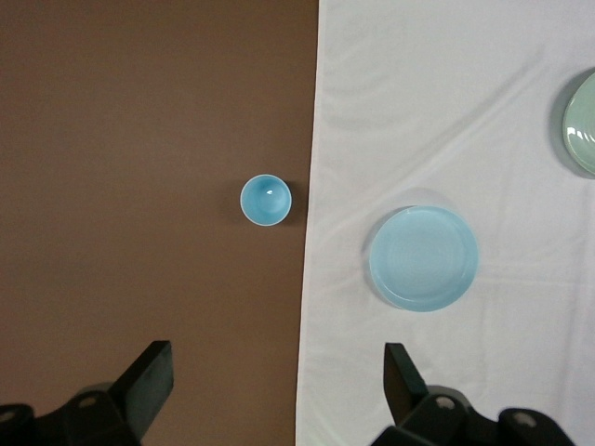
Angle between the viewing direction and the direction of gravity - 6 degrees
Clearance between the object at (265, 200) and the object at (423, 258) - 153 millimetres
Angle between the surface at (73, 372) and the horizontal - 0 degrees
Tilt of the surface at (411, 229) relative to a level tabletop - 1 degree
